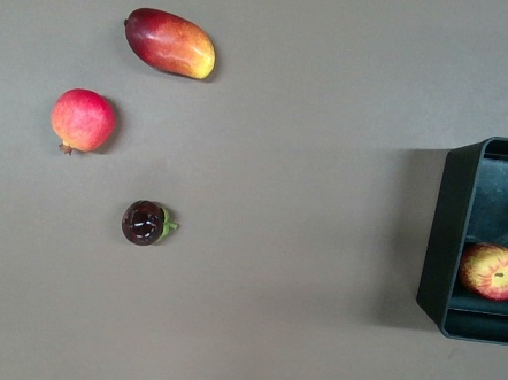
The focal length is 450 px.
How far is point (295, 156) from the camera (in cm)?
61.1
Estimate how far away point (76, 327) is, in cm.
68.2
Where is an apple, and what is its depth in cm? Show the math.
Position in the image: (492, 271)
Opposite edges: (487, 297), (499, 247)
Size in pixels = √((499 − 487)² + (297 − 247)²) = 51 px
True size ≈ 6.6 cm
Distance = focal length × true size ÷ size in pixels = 450 × 6.6 ÷ 51 = 58.2 cm
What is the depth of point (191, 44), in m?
0.547
